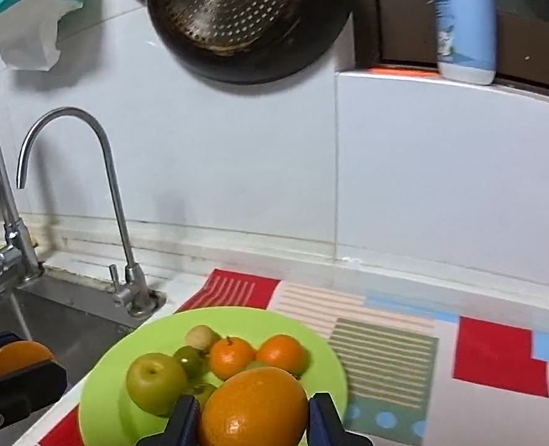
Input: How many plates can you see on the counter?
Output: One
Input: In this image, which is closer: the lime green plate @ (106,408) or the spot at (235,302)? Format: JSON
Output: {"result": "lime green plate @ (106,408)"}
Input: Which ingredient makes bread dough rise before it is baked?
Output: Yeast
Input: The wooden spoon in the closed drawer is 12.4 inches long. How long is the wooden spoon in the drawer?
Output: 12.4 inches
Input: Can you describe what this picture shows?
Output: Your gripper is at an orange fruit over a green plate of assorted fruit, on a colourful patterned covering beside a kitchen sink, with a dark pan hanging on the tiled wall.
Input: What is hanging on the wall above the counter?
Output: A dark pan with holes
